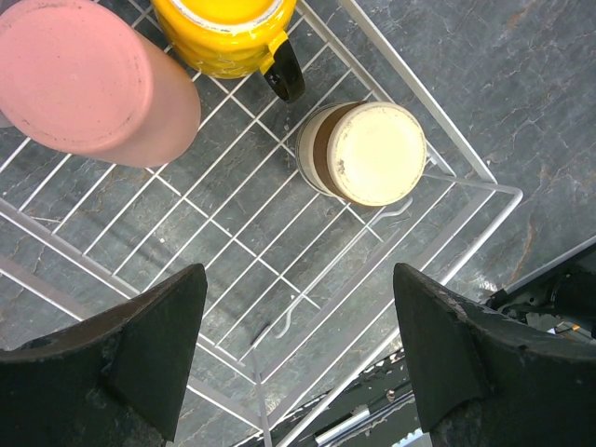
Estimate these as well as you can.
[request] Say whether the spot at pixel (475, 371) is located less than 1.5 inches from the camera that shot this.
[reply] no
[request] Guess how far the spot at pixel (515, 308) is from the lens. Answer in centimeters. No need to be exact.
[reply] About 42 centimeters.
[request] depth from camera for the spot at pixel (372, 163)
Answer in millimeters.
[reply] About 223 millimeters.
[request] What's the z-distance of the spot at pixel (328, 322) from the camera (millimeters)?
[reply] Close to 391 millimeters.
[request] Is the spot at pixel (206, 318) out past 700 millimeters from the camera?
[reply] no
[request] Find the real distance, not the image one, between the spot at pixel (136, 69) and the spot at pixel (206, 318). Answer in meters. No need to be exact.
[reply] Around 0.27 meters.
